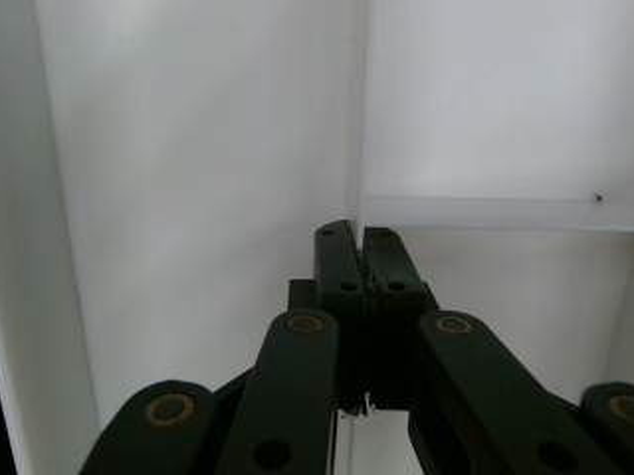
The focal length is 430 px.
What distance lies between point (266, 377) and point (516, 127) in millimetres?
150

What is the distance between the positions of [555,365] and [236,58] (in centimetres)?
19.1

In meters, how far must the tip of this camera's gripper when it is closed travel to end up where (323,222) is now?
0.067

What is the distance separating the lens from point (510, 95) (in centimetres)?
16.5

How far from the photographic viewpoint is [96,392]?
0.664ft

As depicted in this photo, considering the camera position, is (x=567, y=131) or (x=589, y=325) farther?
(x=589, y=325)

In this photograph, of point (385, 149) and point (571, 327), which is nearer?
point (385, 149)

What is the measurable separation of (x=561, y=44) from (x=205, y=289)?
6.80 inches

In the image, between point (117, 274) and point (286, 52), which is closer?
point (286, 52)

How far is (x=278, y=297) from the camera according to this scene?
0.615 ft

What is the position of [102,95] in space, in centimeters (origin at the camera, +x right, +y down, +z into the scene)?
(-8.5, -5.6, 17.0)

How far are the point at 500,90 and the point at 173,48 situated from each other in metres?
0.127

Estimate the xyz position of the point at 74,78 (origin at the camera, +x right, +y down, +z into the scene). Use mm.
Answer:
(-95, -63, 168)

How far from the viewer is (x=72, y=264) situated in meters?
0.184

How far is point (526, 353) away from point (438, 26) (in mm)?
144

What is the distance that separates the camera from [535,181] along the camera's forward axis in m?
0.173

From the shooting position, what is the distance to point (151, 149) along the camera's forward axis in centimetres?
17.4

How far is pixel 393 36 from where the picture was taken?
0.159 meters

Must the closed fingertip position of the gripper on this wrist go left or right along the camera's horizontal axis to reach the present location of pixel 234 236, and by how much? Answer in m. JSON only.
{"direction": "left", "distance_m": 0.044}

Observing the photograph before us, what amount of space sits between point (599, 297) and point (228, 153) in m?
0.171

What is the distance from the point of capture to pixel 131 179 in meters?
0.177

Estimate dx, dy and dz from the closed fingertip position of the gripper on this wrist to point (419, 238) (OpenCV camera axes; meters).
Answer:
(0.033, -0.007, 0.066)

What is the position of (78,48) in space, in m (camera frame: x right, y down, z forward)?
(-0.092, -0.073, 0.165)

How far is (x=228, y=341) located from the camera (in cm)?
19.4

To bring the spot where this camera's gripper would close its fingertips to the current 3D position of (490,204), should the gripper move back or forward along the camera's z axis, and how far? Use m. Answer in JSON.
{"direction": "forward", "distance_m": 0.054}
